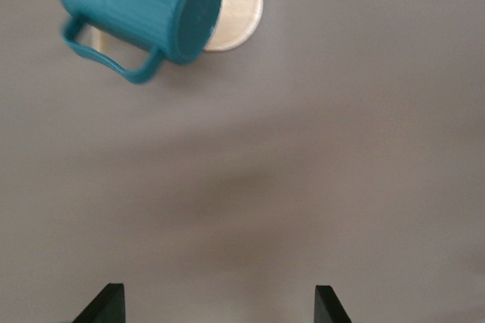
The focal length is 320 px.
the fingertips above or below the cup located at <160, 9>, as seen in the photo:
below
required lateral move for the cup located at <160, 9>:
left
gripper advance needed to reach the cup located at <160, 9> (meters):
0.11
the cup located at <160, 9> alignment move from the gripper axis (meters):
left by 0.06, up by 0.18
